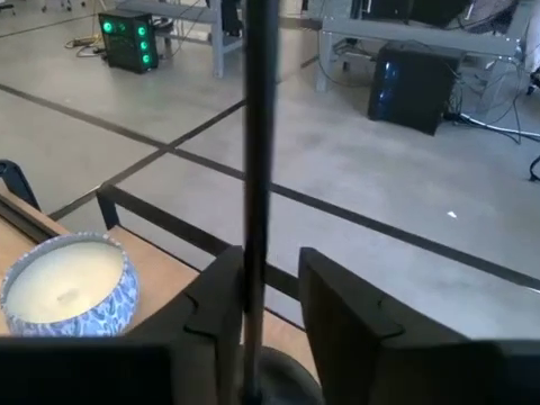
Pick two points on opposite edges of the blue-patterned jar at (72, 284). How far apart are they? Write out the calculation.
Physical span ≈ 6.3 cm
Edges: (2, 284), (137, 284)
Span in pixels = 137 - 2 = 135 px
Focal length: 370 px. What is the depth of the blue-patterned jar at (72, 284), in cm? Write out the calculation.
Distance = focal length * physical span / span in pixels = 370 * 6.3 / 135 = 17.3 cm
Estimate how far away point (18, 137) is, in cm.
245.8
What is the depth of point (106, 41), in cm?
347.1
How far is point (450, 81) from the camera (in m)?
2.208
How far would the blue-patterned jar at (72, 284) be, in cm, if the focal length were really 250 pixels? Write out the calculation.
Distance = focal length * physical span / span in pixels = 250 * 6.3 / 135 = 11.7 cm
